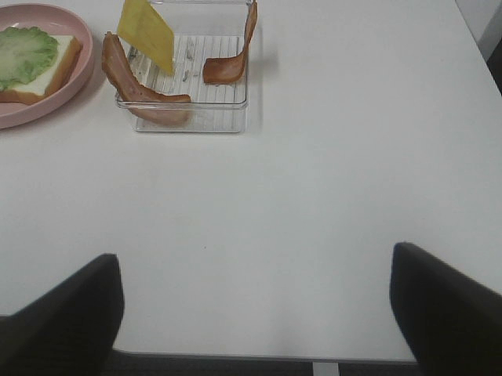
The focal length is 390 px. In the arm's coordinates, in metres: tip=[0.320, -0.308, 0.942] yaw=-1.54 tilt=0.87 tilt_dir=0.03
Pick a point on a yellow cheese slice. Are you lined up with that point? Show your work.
Yellow cheese slice: at (146, 34)
Going straight down, the gripper lands at: (242, 345)
Offset right in the picture ≈ -0.112 m
Offset up in the picture ≈ 0.330 m
Picture right, in the arm's axes = (cos(yaw), sin(yaw)) = (cos(-1.54), sin(-1.54)) = (0.031, -1.000)
Picture up, in the arm's axes = (-sin(yaw), cos(yaw)) = (1.000, 0.031)
Move = offset right × picture right + offset up × picture up = -0.112 × (0.031, -1.000) + 0.330 × (1.000, 0.031) = (0.327, 0.122) m
New position = tip + move = (0.320, -0.308) + (0.327, 0.122) = (0.647, -0.186) m
Distance to move = √(0.327² + 0.122²) = 0.349 m
Lined up (within 0.02 m)? 0.349 ≥ 0.02, so no
